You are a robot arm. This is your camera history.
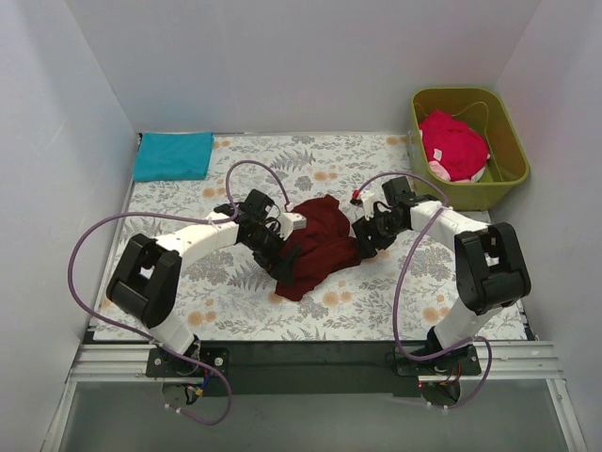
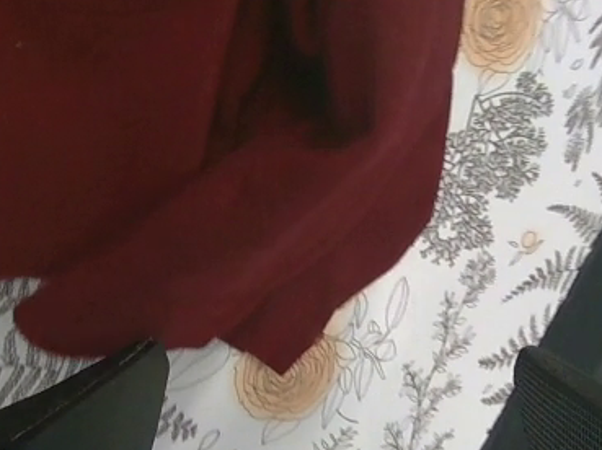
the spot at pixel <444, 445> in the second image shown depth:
26.8 cm.
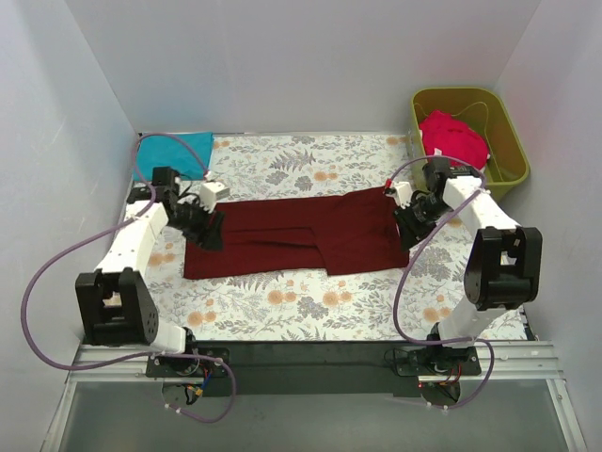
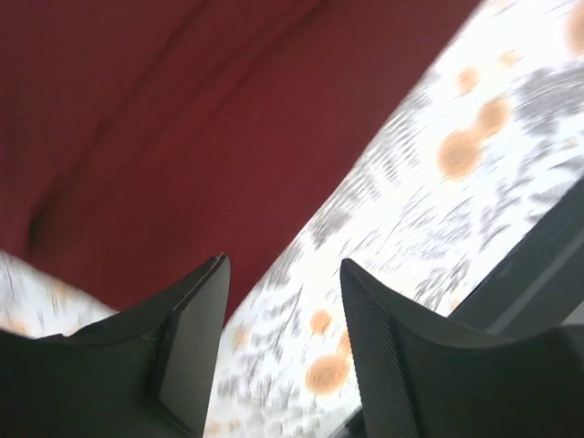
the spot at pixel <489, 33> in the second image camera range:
23.1 cm.
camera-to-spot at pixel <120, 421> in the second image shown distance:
12.1 cm.
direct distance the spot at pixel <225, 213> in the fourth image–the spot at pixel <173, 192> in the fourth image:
3.7 cm.
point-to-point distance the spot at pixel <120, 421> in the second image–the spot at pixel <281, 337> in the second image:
9.1 cm.
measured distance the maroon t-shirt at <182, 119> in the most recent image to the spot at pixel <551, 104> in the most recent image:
29.7 cm.
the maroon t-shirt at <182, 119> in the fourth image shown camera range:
22.3 cm.
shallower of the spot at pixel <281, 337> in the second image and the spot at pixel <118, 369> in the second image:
The spot at pixel <118, 369> in the second image.
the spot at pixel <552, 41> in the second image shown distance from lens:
24.4 cm.
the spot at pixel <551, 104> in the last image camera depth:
29.5 cm.
